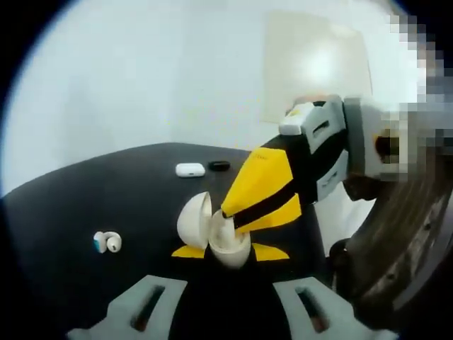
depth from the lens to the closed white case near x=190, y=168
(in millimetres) 299 mm
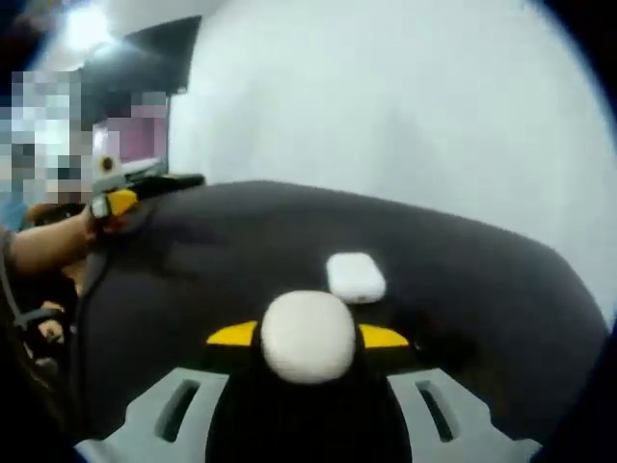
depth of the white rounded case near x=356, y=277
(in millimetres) 153 mm
